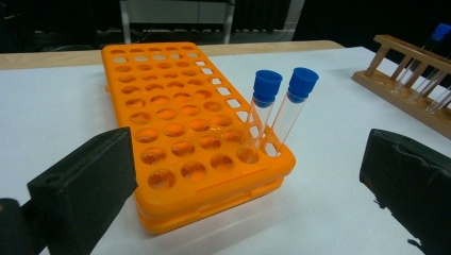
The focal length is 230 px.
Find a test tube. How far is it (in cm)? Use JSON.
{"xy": [304, 78], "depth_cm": 14.3}
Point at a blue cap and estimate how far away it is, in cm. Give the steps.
Pixel: (268, 79)
Edge pixels: (263, 106), (269, 70)
Size in the image = √((269 − 263)² + (106 − 70)²) = 36 px
True size ≈ 2.2 cm
Distance = focal length × true size ÷ size in the image = 230 × 2.2 ÷ 36 = 14.1 cm
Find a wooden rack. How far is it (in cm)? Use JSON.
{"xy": [380, 82], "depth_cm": 42.0}
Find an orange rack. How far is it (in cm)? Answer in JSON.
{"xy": [181, 106], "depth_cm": 21.8}
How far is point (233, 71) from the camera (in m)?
0.392
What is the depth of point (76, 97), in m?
0.280
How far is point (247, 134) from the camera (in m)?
0.172
